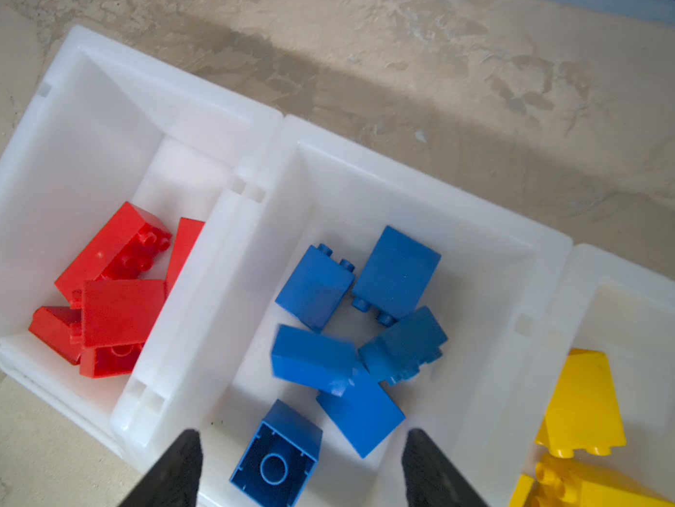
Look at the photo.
If I stand where the camera is, which way do I move my hand to go from the yellow lego at (x=584, y=424) to the blue brick at (x=319, y=283), right or left? Answer: Left.
Which side of the yellow lego at (x=584, y=424) would I tap, right or left as seen in the image, to move it closer to the blue lego at (x=274, y=471)? Answer: Right.
